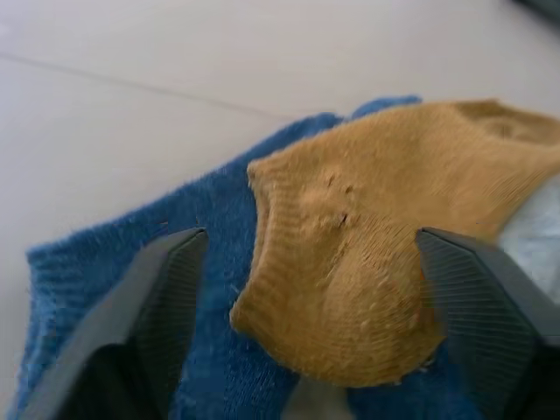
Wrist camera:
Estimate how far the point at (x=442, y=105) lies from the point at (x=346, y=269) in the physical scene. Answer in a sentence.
In the real scene, the point at (x=346, y=269) and the point at (x=442, y=105) are separated by 87 mm, point to point.
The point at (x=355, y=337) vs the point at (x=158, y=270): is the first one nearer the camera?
No
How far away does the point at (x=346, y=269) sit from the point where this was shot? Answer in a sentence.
The point at (x=346, y=269) lies at roughly 106 mm from the camera.
